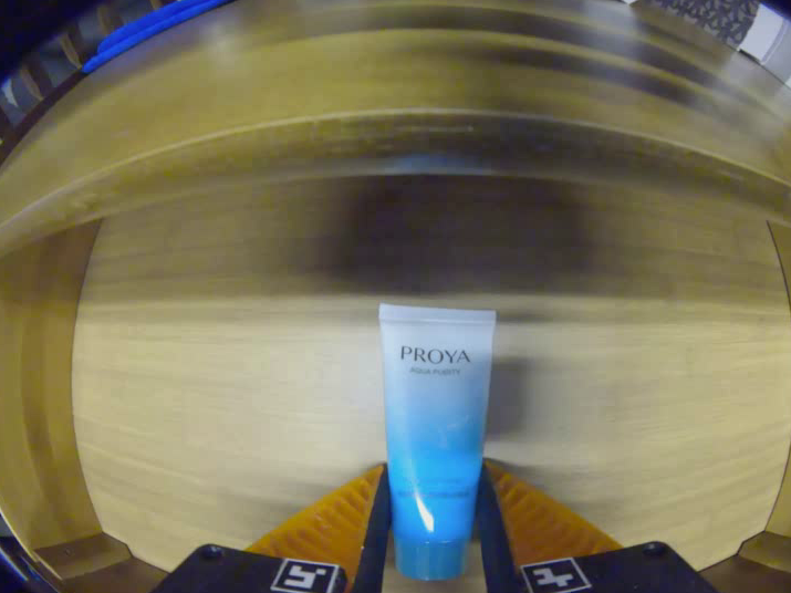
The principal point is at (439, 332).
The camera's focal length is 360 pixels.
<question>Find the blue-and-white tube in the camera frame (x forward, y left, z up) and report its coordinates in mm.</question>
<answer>(107, 1, -36)</answer>
